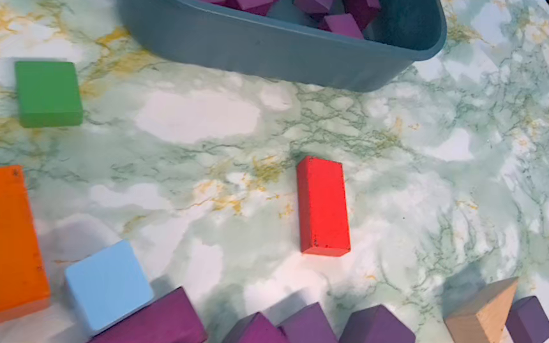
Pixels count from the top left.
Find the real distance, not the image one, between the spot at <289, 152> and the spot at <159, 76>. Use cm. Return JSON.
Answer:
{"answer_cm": 10.1}
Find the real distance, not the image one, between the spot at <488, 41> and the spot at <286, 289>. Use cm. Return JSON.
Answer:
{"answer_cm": 38.8}
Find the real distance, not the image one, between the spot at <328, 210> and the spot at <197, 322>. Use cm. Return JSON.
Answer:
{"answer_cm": 11.1}
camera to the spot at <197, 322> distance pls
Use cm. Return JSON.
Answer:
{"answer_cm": 21.8}
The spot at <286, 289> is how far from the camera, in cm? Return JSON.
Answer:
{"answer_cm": 26.3}
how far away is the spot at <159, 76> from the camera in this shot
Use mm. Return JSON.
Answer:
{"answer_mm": 284}
